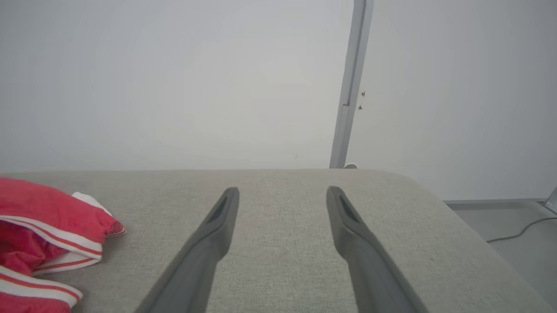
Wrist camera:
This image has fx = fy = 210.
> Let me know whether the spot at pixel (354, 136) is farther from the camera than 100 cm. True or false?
False
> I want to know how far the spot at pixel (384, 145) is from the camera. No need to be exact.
72 cm
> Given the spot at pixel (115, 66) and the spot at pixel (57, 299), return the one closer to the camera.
The spot at pixel (57, 299)
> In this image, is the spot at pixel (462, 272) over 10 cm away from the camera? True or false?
True
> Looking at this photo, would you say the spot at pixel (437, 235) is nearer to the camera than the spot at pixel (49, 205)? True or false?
False
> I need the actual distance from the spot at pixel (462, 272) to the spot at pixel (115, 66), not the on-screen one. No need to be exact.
72 cm
